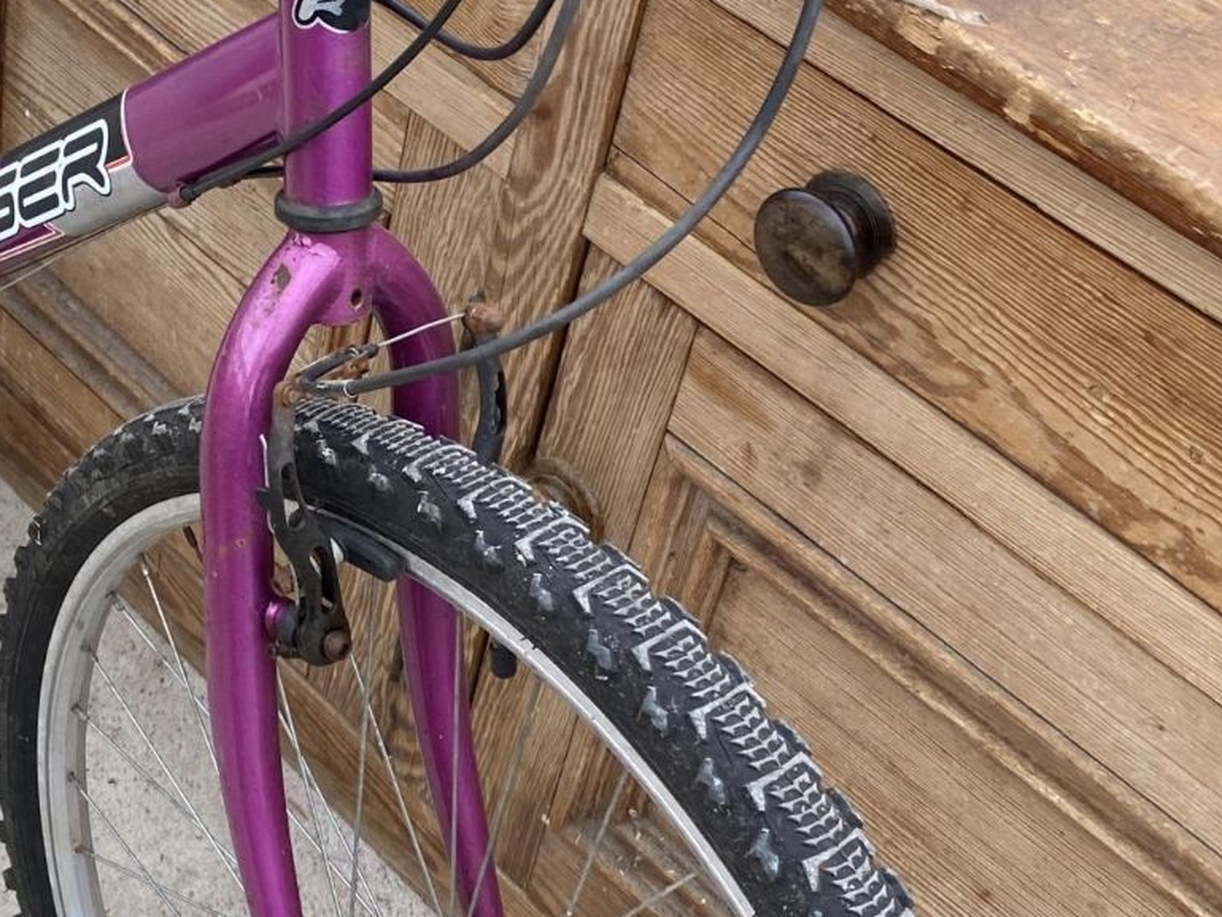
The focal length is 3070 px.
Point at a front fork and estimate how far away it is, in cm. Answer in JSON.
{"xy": [255, 657], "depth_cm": 128.6}
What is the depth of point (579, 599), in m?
1.155
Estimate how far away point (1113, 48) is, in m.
1.159
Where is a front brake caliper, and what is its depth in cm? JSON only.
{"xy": [304, 560], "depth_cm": 124.4}
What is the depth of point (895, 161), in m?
1.236
